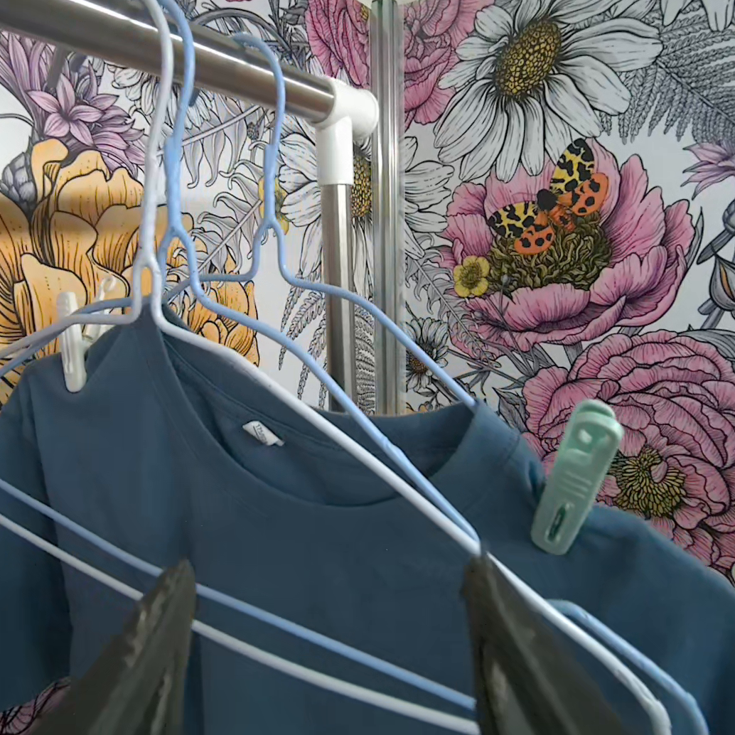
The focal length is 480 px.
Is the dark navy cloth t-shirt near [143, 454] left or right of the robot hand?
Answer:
Left
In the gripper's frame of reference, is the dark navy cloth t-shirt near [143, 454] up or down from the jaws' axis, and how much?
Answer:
Down by 10.5 centimetres
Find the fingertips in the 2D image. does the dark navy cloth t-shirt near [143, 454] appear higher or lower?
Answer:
Higher
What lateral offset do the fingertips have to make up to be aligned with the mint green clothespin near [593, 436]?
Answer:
Right by 8.0 centimetres
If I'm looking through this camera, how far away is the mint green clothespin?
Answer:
14.8 centimetres
